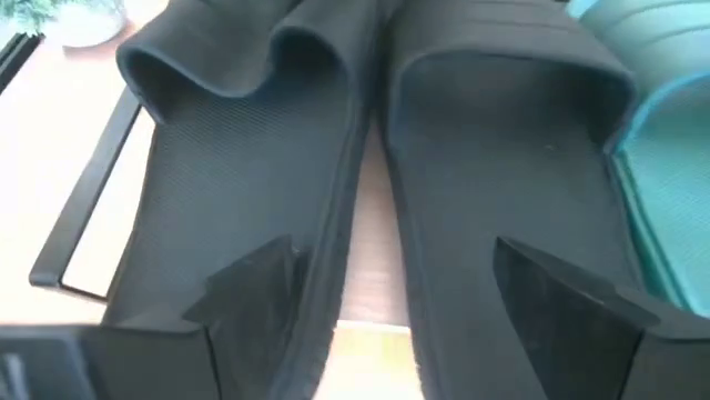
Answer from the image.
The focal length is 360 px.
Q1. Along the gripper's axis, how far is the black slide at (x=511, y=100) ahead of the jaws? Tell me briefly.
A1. 71 mm along the approach axis.

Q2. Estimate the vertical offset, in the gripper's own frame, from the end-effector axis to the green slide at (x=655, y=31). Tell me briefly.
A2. Move 69 mm up.

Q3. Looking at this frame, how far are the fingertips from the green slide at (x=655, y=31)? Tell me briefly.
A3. 147 mm in a straight line.

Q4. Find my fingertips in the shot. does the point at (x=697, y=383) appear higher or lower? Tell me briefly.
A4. The point at (x=697, y=383) is lower in the shot.

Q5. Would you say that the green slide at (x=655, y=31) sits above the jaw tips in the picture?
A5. Yes.

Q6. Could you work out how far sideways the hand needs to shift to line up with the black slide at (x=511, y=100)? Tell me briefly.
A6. From here, 60 mm to the right.

